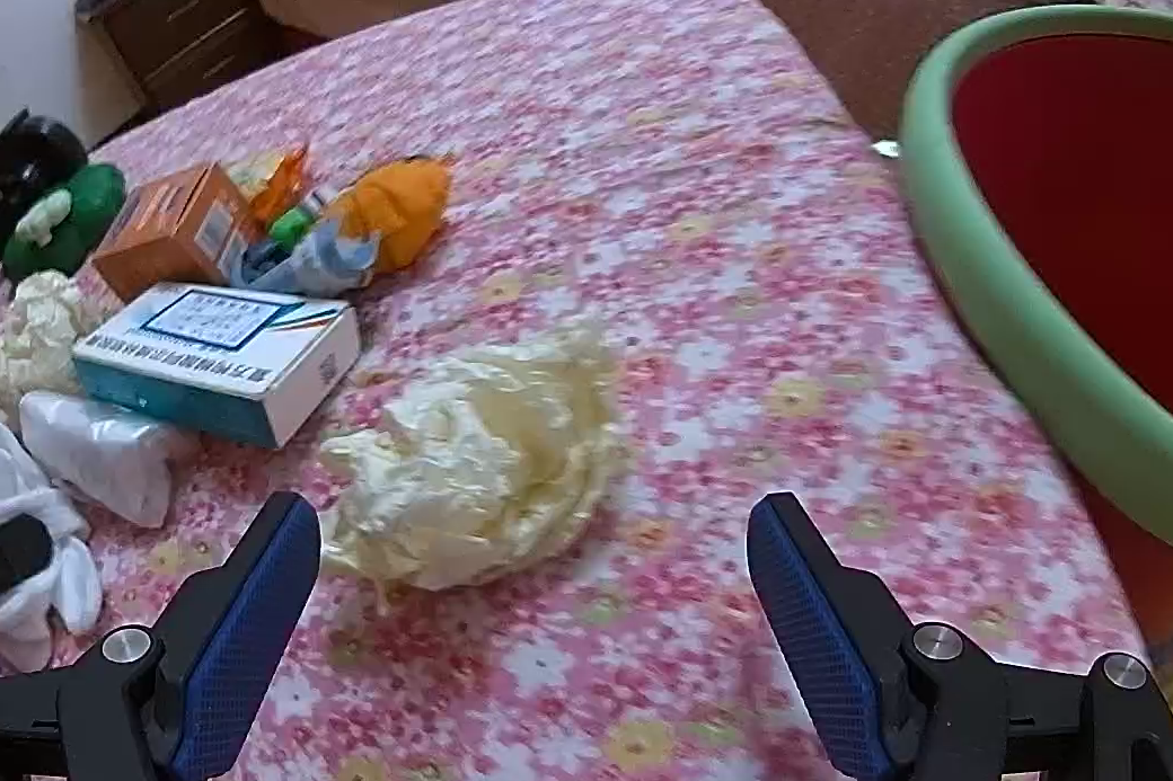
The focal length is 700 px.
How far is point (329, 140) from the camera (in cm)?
31.7
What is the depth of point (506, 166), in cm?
25.7
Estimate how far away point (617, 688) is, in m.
0.127
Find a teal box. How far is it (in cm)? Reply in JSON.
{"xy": [218, 360], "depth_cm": 18.2}
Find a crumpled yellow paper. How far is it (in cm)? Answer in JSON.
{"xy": [483, 461], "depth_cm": 13.2}
